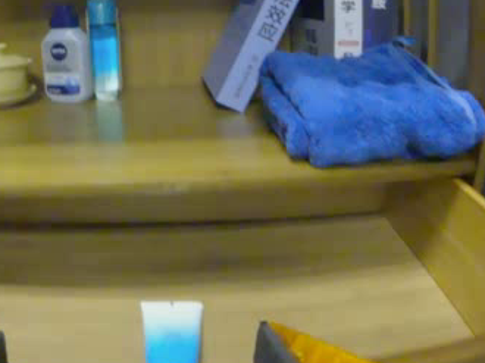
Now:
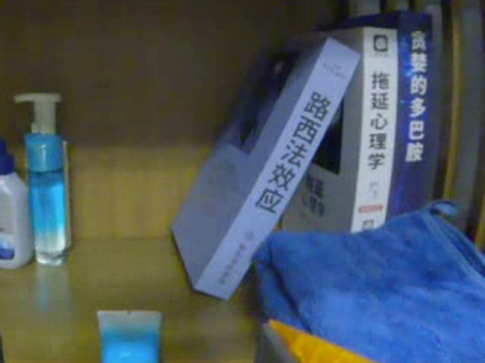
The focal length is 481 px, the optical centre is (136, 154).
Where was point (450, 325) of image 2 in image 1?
[391, 95]
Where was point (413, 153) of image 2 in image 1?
[378, 2]
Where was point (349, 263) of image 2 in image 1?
[326, 71]
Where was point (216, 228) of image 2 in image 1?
[230, 58]
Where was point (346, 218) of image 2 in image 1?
[329, 50]
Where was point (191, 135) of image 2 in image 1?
[214, 4]
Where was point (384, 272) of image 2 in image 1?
[352, 75]
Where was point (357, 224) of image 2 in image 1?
[339, 54]
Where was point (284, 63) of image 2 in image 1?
out of view
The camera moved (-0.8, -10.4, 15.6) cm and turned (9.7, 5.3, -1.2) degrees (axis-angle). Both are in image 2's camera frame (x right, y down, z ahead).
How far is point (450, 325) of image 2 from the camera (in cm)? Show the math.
Match in image 1: (391, 95)
Lens distortion: too large to triangulate
Depth by eye: about 22.1 cm
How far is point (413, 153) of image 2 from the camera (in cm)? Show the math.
Match in image 1: (378, 2)
Lens distortion: too large to triangulate
Depth by eye: about 36.6 cm
